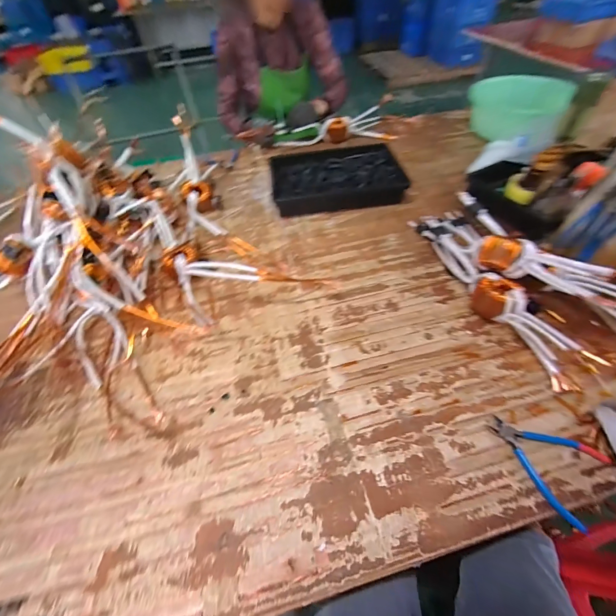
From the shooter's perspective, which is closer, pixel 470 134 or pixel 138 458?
pixel 138 458

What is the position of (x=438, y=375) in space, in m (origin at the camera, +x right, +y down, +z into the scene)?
(0.229, 0.118, 0.524)

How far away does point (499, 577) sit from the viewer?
1.396ft

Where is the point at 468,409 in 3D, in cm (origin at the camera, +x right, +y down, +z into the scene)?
(26.2, 16.5, 48.7)

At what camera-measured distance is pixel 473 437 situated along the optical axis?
461mm

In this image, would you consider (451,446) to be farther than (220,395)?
No

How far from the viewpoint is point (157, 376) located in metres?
0.55

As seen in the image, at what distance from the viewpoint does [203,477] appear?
0.45 m

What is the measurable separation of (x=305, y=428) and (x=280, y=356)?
0.463ft

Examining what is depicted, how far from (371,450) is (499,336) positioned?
33.3 centimetres

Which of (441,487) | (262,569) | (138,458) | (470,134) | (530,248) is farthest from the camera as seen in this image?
(470,134)

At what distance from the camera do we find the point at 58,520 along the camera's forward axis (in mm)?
420

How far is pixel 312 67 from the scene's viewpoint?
121.3 cm

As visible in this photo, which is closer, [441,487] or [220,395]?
[441,487]

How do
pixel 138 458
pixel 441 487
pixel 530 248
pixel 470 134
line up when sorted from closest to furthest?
pixel 441 487 → pixel 138 458 → pixel 530 248 → pixel 470 134

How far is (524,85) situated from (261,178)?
87.6cm

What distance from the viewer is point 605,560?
0.83 meters

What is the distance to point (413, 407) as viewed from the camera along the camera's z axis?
493 mm

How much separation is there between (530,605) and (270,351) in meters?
0.51

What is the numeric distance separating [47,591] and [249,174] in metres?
1.04

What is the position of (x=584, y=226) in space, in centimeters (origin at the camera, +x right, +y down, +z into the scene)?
(55.3, -16.4, 60.0)

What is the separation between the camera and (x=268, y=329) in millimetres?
604

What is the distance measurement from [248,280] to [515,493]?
61.1 centimetres
